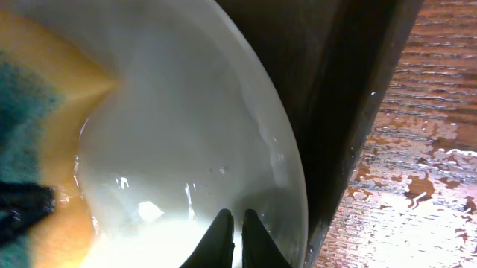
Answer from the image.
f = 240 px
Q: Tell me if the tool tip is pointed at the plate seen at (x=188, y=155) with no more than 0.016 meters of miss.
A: nope
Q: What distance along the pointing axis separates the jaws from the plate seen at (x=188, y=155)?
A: about 0.016 meters
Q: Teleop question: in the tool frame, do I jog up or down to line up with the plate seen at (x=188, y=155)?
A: up
